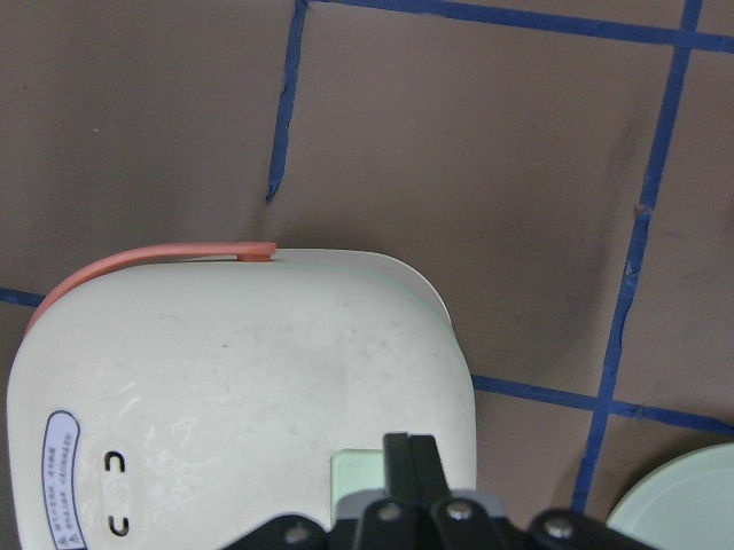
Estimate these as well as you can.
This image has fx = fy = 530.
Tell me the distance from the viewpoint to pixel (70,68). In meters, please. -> Approx. 0.372 meters
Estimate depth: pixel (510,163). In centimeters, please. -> Approx. 34.6 centimeters
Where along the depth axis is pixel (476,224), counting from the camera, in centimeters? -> Approx. 35.3 centimeters
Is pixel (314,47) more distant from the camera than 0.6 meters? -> No
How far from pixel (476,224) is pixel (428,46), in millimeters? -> Approx. 120 millimeters
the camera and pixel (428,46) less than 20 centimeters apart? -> No
